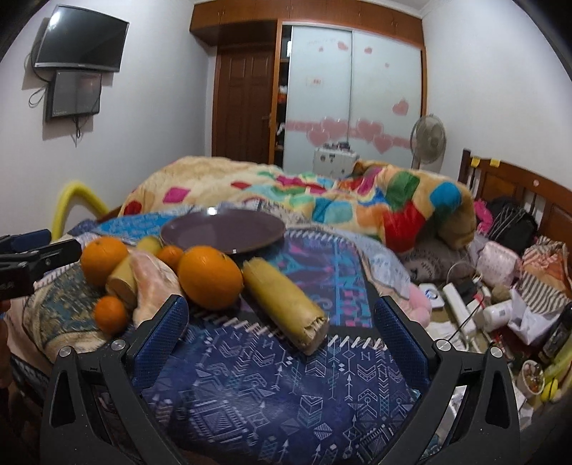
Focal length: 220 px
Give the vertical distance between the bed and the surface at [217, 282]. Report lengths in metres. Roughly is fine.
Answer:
0.03 m.
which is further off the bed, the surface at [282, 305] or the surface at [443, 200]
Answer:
The surface at [443, 200].
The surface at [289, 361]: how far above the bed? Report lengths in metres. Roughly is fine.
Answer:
0.00 m.
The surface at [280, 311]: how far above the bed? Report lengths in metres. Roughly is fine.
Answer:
0.02 m.
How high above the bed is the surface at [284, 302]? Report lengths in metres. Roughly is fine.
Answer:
0.03 m.
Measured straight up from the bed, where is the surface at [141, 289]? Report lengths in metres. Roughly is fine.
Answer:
0.03 m.
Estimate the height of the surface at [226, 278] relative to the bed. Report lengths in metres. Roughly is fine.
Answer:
0.03 m.
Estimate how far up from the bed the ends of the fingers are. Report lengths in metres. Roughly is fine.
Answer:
0.06 m.
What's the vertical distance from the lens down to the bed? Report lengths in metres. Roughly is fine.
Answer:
0.14 m.
